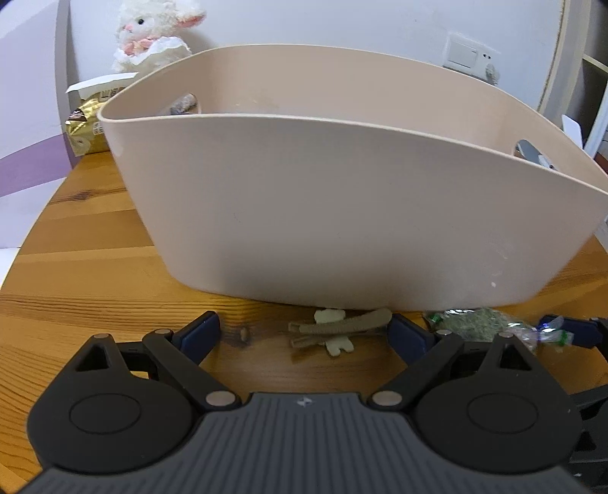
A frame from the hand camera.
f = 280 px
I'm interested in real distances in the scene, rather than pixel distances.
Question: How much distance lies between pixel column 195, row 16 and pixel column 281, row 328, point to point?
Answer: 45.5cm

Question: What is the depth value of pixel column 487, row 75?
Answer: 48.7cm

Question: Depth of pixel column 464, row 120 from the viewer?
Answer: 24.4cm

Question: Which of pixel column 195, row 16 and pixel column 230, row 151 is the camera farther from?
Answer: Pixel column 195, row 16

Question: How far away from the viewer does pixel column 325, row 372 sit?
Answer: 14.3cm

Question: Please give distance of pixel column 464, row 120 from pixel column 487, row 75.
Answer: 46.4cm

Question: Estimate depth: pixel column 281, row 328.
Answer: 15.9cm

Question: how far is pixel column 230, row 151 from pixel column 325, row 372 in real life
Answer: 12.0cm

